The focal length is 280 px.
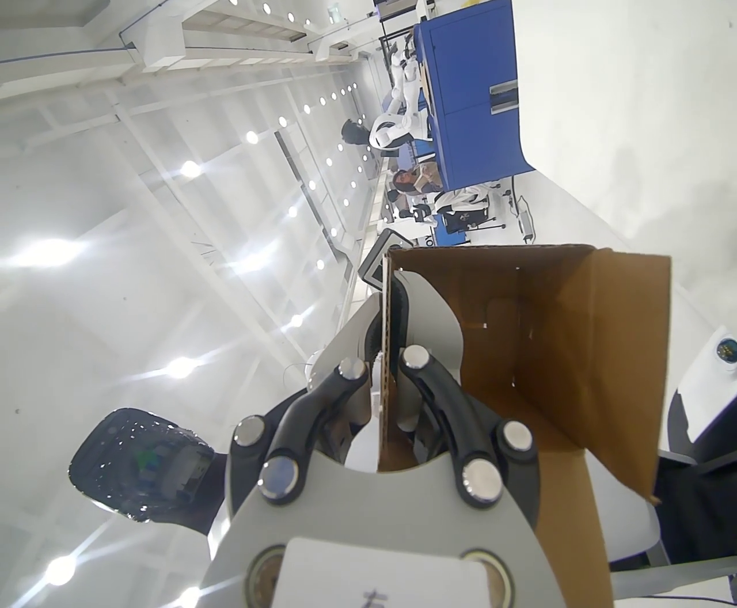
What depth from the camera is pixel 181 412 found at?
354.6cm

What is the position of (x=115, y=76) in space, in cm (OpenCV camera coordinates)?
(-354.1, -290.1, 325.7)

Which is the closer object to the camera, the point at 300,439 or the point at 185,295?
the point at 300,439

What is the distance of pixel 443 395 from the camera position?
8.4 cm

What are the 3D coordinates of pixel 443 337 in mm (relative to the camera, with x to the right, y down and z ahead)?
(27, 18, 113)

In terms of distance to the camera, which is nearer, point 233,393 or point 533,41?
point 533,41

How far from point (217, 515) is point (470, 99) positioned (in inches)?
54.53

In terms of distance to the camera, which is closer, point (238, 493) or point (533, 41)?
point (238, 493)

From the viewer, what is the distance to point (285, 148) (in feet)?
18.616

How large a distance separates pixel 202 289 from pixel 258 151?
9.454 feet

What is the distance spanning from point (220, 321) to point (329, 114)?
584.7 centimetres

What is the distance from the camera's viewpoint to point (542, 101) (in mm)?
439

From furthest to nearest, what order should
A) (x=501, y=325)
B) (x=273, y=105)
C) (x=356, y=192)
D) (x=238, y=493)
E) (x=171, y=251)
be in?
1. (x=356, y=192)
2. (x=273, y=105)
3. (x=171, y=251)
4. (x=501, y=325)
5. (x=238, y=493)

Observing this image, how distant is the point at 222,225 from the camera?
4367mm

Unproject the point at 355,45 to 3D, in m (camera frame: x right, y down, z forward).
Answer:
(-0.557, -5.799, 6.196)

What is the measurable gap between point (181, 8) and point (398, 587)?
5.489 metres

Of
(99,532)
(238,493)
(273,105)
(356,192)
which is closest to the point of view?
(238,493)

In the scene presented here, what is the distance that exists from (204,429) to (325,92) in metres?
7.841

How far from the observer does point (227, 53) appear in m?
4.215

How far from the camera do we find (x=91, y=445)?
414mm

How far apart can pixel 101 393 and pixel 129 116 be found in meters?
3.636

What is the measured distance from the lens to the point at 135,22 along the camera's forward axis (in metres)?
3.106

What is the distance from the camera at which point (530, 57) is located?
1.467 ft
